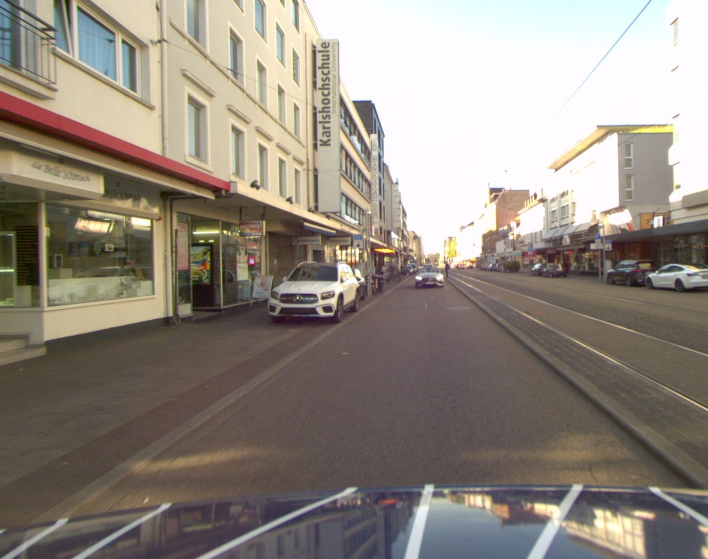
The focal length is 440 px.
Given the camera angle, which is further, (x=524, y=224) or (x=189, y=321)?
(x=524, y=224)

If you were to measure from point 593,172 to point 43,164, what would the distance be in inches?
1871

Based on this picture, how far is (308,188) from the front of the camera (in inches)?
967

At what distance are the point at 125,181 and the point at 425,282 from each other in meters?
21.2

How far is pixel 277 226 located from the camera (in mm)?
18123

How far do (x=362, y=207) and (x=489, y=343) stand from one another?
3513 centimetres

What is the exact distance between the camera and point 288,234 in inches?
745

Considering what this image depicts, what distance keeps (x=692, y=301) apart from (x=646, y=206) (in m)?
23.0

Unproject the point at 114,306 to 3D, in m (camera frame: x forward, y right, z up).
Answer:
(10.19, -4.83, -0.54)

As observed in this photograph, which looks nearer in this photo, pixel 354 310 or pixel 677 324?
pixel 677 324

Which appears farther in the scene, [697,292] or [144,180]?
[697,292]

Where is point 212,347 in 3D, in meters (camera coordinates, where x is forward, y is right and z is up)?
(9.80, -2.81, -1.39)

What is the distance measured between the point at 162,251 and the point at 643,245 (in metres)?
37.3

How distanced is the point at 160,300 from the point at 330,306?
4084 mm

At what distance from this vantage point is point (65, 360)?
878cm

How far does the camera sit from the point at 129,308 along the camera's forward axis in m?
10.7

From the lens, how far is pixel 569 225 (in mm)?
48219

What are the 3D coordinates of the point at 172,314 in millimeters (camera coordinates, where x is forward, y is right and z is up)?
(12091, -4407, -859)

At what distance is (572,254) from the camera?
1878 inches

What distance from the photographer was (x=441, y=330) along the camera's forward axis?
10634 mm

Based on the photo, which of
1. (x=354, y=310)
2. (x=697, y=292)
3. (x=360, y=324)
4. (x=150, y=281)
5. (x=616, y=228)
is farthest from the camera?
(x=616, y=228)

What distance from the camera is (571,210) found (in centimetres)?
4747

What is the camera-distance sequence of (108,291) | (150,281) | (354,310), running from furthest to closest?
(354,310) > (150,281) > (108,291)
